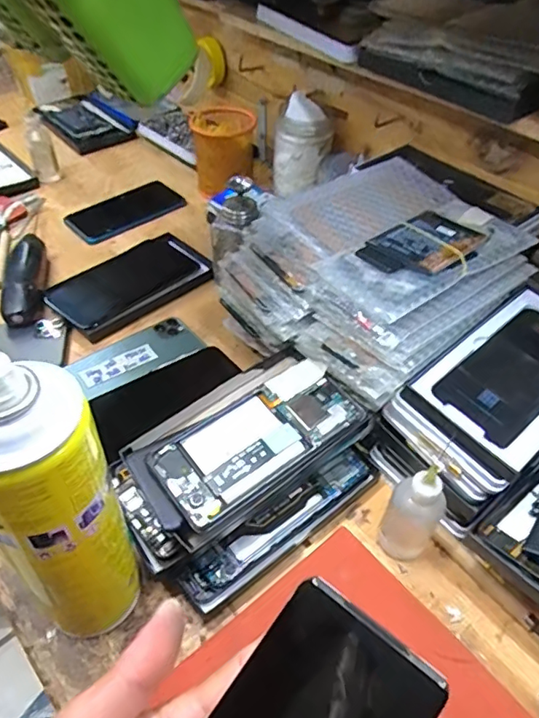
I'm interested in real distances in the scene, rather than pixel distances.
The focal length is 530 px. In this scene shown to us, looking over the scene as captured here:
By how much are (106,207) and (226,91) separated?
0.845 feet

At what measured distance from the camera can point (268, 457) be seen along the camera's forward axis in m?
0.38

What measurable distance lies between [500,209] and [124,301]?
0.39 metres

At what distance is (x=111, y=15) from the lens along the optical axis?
0.28 meters

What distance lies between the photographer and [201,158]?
68.1 centimetres

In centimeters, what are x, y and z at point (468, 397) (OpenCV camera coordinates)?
(14.8, 2.9, 39.3)

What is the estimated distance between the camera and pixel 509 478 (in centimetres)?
35.9

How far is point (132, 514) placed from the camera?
0.38m

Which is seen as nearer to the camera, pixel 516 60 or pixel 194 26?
pixel 516 60

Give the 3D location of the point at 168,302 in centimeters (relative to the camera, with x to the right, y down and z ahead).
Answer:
(-11.1, -6.2, 58.1)

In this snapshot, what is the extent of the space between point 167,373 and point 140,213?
1.019 ft

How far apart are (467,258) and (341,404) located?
0.493 feet

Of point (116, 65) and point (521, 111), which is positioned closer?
point (116, 65)

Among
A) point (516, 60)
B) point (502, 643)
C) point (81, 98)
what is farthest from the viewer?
point (81, 98)

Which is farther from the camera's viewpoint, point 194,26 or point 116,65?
point 194,26

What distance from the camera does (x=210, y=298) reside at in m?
0.59

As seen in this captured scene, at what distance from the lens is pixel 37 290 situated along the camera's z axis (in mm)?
556

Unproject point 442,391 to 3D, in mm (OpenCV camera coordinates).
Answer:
(130, 24, 395)

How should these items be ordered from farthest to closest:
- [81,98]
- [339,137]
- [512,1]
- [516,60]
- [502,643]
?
1. [81,98]
2. [339,137]
3. [512,1]
4. [516,60]
5. [502,643]

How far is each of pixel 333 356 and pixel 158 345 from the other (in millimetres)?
206

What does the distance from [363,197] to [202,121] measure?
1.033 ft

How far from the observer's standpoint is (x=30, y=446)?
220 millimetres

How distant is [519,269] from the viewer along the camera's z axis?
441mm
